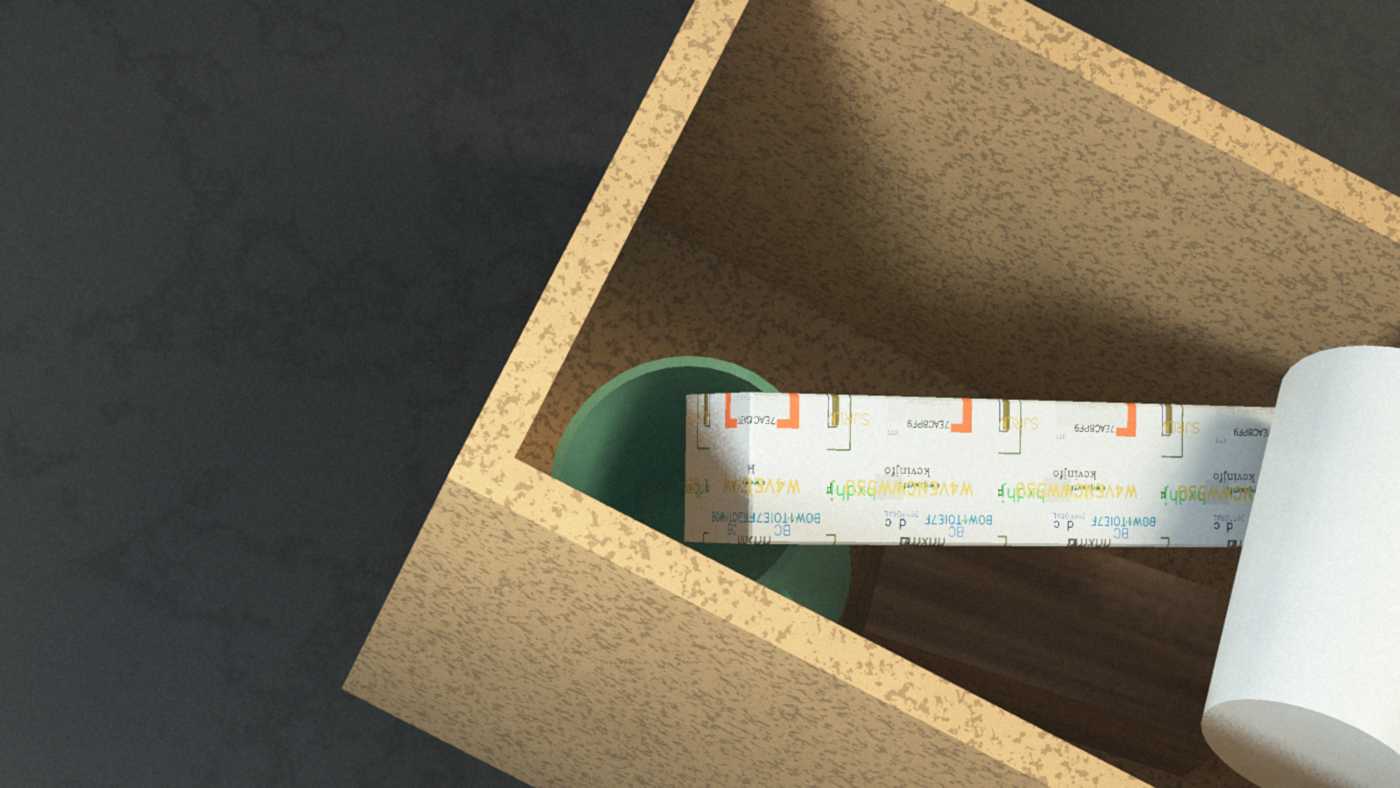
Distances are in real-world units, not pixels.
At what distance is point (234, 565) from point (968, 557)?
0.749 feet

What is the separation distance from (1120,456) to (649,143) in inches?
6.69

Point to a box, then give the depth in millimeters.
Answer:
(968, 471), 1002 millimeters

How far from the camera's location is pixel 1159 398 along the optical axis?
1143mm

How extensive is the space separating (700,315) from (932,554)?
11.7 centimetres

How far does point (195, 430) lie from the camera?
113.7 cm

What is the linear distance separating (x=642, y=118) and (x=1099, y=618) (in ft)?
0.870

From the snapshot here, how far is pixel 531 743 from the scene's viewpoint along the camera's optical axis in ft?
3.560

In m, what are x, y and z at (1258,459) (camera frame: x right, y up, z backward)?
(0.161, -0.019, -1.048)

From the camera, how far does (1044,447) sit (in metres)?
1.014

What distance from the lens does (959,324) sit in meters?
1.158

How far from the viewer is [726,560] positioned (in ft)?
3.674

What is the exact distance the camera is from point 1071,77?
99.6 centimetres

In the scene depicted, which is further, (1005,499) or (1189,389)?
(1189,389)

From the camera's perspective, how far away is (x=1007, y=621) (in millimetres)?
1128

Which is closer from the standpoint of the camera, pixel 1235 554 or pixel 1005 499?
pixel 1005 499

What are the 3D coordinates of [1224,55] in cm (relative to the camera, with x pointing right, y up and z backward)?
(18.2, 11.8, -126.0)
